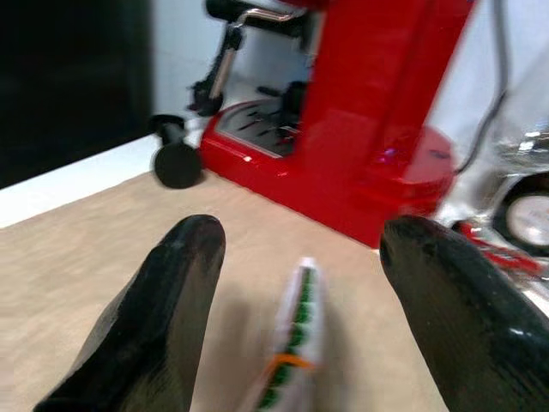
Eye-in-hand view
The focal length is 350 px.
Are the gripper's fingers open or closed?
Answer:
Open
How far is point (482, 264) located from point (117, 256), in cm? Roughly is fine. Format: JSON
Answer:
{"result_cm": 25}
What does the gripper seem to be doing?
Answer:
Reaching to pick up a small packet
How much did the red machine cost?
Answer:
The photo can't show what the red machine cost.
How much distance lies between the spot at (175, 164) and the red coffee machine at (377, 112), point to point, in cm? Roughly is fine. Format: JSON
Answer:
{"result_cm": 20}
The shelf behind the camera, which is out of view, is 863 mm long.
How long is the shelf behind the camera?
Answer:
863 mm
